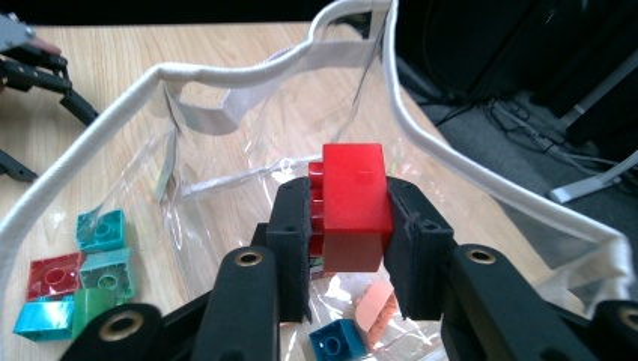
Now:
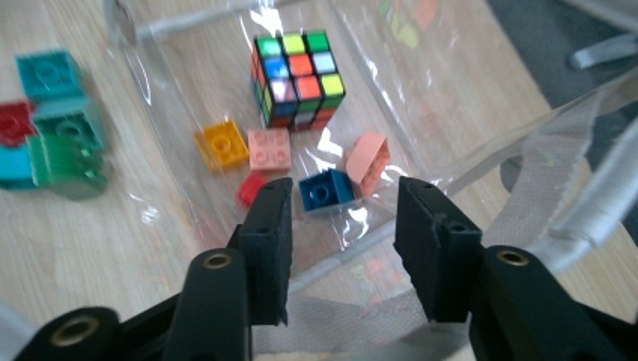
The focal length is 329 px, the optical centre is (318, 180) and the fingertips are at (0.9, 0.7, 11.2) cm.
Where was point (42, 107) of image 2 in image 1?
[90, 259]
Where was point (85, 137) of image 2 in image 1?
[120, 286]
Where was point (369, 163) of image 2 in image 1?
[377, 312]
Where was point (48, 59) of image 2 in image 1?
[105, 217]
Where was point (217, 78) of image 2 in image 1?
[240, 230]
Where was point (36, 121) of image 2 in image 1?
[82, 271]
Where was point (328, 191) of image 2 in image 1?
[340, 343]
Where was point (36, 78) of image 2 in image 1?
[90, 234]
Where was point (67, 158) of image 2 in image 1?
[105, 309]
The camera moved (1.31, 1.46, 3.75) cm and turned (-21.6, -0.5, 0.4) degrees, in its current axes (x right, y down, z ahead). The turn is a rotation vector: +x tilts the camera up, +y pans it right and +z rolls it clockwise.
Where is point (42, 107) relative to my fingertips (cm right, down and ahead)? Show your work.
In image 1: (90, 259)
Lens distortion: small
With the camera's turn undone = (90, 259) rotated by (21.6, 0.5, -0.4) degrees = (99, 135)
Shift in x = 99 - 42 = 57 px
Pixels from centre = 99 - 318 = -219 px
Depth = (focal length · move right - pixels from centre · move ahead) / shift = (329 · 1.31 - (-219) · 3.75) / 57 = (430.99 - (-821.25)) / 57 = 1252.24 / 57 = 22.0 cm
Right of the camera ≈ -18.7 cm
Down from the camera ≈ -4.9 cm
From the fingertips = (right, down, depth) - fingertips = (-18.7, -4.9, 22.0) - (0.9, 0.7, 11.2) = (-19.6, -5.6, 10.8) cm
Is that point where the fingertips would close? no
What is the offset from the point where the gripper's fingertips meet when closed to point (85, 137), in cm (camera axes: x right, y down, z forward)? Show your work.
In image 1: (120, 286)
Lens distortion: small
With the camera's turn undone = (120, 286) rotated by (21.6, 0.5, -0.4) degrees = (133, 160)
Shift in x = 133 - 85 = 48 px
Pixels from centre = 133 - 318 = -185 px
Depth = (focal length · move right - pixels from centre · move ahead) / shift = (329 · 1.31 - (-185) · 3.75) / 48 = (430.99 - (-693.75)) / 48 = 1124.74 / 48 = 23.4 cm
Right of the camera ≈ -16.8 cm
Down from the camera ≈ -3.1 cm
From the fingertips = (right, down, depth) - fingertips = (-16.8, -3.1, 23.4) - (0.9, 0.7, 11.2) = (-17.7, -3.8, 12.2) cm
Is that point where the fingertips would close? no
